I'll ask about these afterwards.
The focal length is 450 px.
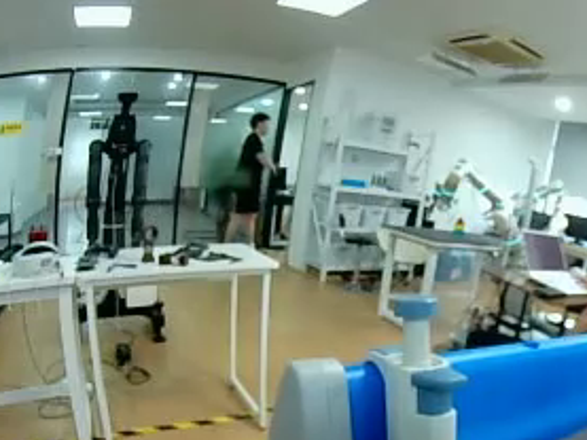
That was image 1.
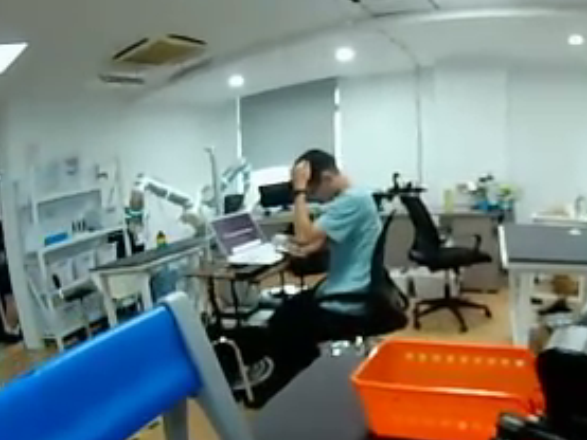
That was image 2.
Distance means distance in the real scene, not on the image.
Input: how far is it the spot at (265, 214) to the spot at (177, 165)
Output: Roughly 4.5 feet in a straight line.
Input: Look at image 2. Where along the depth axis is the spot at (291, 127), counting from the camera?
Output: The depth is 20.2 feet.
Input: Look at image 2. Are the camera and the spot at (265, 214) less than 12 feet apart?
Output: No.
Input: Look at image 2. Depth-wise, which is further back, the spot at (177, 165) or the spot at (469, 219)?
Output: The spot at (177, 165) sits farther back.
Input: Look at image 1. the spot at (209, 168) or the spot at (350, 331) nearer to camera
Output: The spot at (350, 331) is closer to the camera.
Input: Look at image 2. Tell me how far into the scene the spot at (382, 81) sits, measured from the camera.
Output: Roughly 18.0 feet.
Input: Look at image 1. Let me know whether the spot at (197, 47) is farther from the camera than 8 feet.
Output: Yes.
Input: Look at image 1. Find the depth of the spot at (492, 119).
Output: The spot at (492, 119) sits about 17.7 feet away.
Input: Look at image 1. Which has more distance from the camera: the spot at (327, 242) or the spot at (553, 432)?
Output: the spot at (327, 242)
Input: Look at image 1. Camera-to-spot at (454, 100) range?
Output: 17.0 feet.
